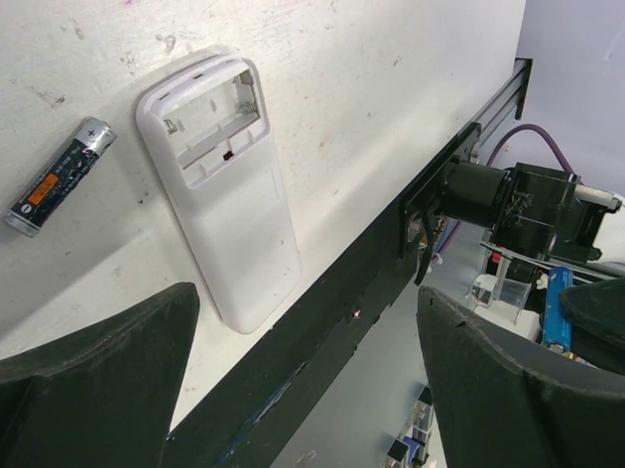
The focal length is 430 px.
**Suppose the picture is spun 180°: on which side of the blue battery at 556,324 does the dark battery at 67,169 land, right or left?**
Right

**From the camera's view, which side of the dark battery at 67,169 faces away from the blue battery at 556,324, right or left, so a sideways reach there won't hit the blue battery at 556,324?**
Left

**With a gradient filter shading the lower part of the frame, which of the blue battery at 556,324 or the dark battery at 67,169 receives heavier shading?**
The blue battery

